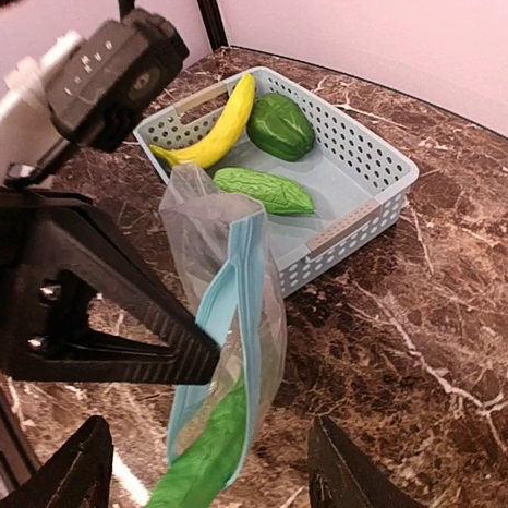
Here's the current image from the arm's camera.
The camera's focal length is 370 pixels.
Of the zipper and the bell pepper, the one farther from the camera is the bell pepper.
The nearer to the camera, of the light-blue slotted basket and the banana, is the light-blue slotted basket.
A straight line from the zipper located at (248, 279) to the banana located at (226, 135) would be 0.354 m long.
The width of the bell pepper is 0.086 m.
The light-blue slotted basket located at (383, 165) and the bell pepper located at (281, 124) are 0.138 m apart.
